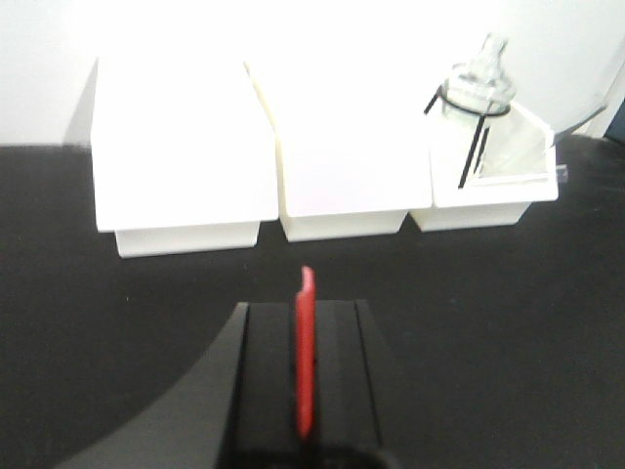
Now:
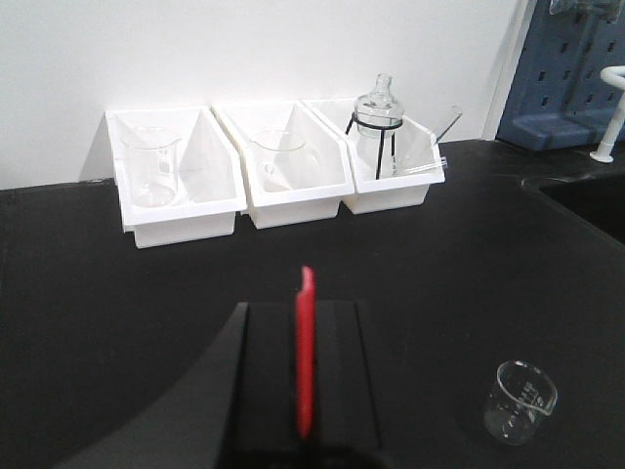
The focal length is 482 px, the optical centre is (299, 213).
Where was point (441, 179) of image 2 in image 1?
[553, 196]
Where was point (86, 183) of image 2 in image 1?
[72, 148]
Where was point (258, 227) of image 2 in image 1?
[290, 239]
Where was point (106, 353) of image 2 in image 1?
[38, 443]
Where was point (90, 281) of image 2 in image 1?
[41, 306]
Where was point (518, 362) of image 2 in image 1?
out of view
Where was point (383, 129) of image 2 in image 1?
[481, 116]
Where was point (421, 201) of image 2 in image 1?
[515, 221]
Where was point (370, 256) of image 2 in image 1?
[444, 303]
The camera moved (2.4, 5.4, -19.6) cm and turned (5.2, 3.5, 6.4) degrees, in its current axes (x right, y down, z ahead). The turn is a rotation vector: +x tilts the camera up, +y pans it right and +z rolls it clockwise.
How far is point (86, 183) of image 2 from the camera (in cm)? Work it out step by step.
Same point in image 1: (72, 148)
Lens distortion: small
Without the rotation = (72, 148) rotated by (-5.2, -3.5, -6.4) degrees = (33, 219)
Parallax in x = 33 - 86 = -53 px
Pixels from centre = 33 - 299 = -266 px
Depth = (focal length · move right - pixels from centre · move ahead) / parallax = (482 · 2.4 - (-266) · (-19.6)) / (-53) = (1156.8 - 5213.6) / (-53) = -4056.8 / (-53) = 76.5 cm
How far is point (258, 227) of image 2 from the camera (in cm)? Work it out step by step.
Same point in image 1: (290, 239)
Lens distortion: small
Without the rotation = (290, 239) rotated by (-5.2, -3.5, -6.4) degrees = (266, 286)
Parallax in y = 286 - 227 = 59 px
Pixels from centre = 286 - 213 = 73 px
Depth = (focal length · move down - pixels from centre · move ahead) / parallax = (482 · 5.4 - 73 · (-19.6)) / 59 = (2602.8 - (-1430.8)) / 59 = 4033.6 / 59 = 68.4 cm
